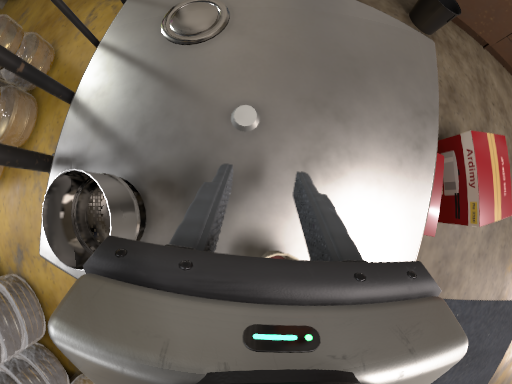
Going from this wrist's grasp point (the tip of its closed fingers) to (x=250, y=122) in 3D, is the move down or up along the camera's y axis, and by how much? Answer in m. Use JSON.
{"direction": "up", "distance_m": 0.070}

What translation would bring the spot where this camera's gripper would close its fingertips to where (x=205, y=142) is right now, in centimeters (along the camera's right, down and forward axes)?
(-6.7, -4.8, 6.2)

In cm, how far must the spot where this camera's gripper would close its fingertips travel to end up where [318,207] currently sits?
7.6

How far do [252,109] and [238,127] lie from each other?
1.06 inches

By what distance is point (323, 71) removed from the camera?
0.278 meters

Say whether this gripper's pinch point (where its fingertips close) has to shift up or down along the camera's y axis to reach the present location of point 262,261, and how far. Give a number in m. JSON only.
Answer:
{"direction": "down", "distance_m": 0.034}

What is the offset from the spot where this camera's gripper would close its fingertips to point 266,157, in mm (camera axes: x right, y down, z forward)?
(5, -30, 64)

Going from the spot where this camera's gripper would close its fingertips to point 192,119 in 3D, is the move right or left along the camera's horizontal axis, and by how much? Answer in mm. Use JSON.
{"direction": "left", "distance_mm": 84}

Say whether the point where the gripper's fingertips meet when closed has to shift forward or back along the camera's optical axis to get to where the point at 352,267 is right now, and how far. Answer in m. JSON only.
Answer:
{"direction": "back", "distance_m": 0.131}

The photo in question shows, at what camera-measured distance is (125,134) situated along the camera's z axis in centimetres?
26.7

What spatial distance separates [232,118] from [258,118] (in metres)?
0.031

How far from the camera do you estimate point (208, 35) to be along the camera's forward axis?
0.271 m

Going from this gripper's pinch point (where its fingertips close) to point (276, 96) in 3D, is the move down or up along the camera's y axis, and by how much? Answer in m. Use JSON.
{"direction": "up", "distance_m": 0.108}

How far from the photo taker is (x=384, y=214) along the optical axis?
0.275 m

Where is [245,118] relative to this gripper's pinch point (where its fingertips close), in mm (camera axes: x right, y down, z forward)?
(-19, -75, 55)

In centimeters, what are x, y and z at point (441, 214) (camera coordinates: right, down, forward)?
(81.4, 9.9, 80.7)

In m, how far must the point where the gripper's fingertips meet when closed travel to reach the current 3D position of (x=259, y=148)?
0.076

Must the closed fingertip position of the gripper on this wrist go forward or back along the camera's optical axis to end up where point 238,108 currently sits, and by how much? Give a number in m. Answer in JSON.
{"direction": "forward", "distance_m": 0.055}

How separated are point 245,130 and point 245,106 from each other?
0.029 meters

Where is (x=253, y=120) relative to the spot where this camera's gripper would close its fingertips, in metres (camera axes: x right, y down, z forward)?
(-0.010, -0.072, 0.056)
